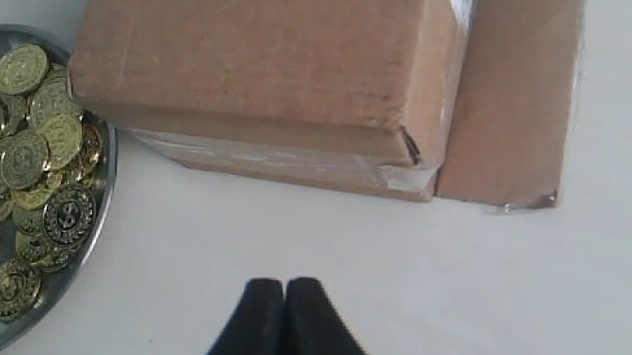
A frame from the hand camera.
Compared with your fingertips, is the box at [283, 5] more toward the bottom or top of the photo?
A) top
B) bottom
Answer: A) top
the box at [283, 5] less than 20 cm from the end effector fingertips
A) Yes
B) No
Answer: A) Yes
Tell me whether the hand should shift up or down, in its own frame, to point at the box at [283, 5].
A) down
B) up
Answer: B) up
